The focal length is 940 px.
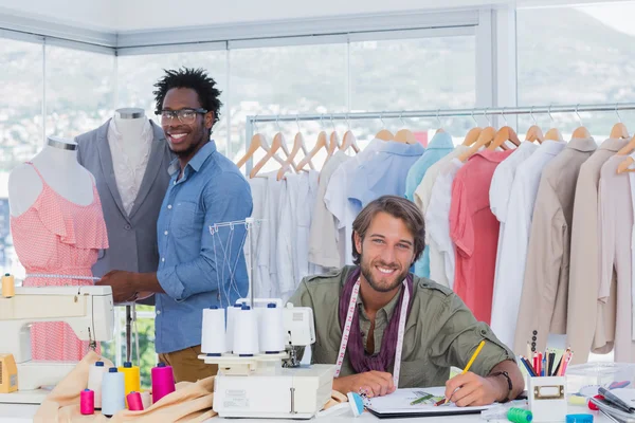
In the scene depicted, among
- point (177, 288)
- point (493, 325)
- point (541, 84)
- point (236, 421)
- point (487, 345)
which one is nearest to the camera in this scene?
point (236, 421)

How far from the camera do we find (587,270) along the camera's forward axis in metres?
3.75

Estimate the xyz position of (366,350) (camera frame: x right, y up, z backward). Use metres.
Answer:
(0.15, -0.43, -2.89)

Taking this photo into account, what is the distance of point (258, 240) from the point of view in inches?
175

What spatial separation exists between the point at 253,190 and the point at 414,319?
1.79 m

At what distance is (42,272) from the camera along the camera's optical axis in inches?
140

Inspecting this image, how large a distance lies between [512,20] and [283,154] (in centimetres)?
160

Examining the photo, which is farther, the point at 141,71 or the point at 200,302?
the point at 141,71

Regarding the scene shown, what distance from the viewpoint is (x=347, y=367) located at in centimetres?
289

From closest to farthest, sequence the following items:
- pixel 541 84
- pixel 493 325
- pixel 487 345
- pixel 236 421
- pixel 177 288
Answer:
pixel 236 421 → pixel 487 345 → pixel 177 288 → pixel 493 325 → pixel 541 84

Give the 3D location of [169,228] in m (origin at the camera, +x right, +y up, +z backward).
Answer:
(-0.55, -0.06, -3.49)

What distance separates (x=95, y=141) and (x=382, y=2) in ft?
5.49

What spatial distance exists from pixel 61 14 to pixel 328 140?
152 cm

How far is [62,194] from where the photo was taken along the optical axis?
3.59 meters

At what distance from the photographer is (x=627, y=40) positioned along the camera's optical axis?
4.81 m

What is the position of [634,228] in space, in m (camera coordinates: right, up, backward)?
(1.25, -0.07, -3.72)

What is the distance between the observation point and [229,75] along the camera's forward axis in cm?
541

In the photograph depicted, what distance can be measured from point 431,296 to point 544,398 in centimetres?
71

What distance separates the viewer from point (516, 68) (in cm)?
497

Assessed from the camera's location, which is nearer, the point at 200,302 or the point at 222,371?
the point at 222,371

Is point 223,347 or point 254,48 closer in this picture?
point 223,347

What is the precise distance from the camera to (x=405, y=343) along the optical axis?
289 cm

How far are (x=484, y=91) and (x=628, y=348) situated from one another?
1663 mm
